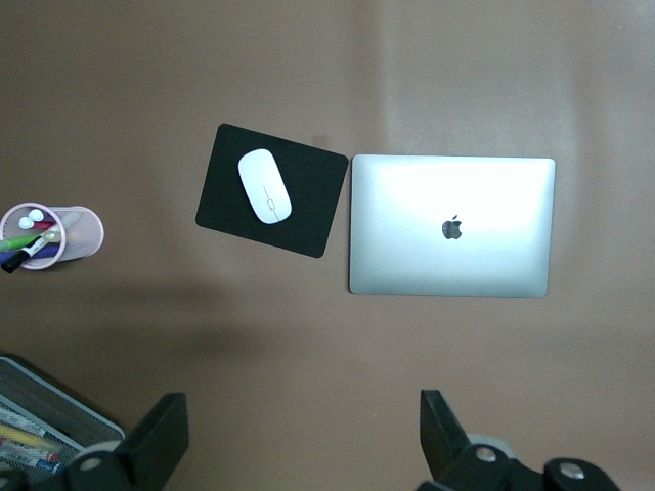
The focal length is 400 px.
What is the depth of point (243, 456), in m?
0.653
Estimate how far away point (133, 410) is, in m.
0.652
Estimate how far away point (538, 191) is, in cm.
58.9
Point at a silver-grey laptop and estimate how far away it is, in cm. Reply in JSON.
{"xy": [444, 225], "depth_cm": 59.9}
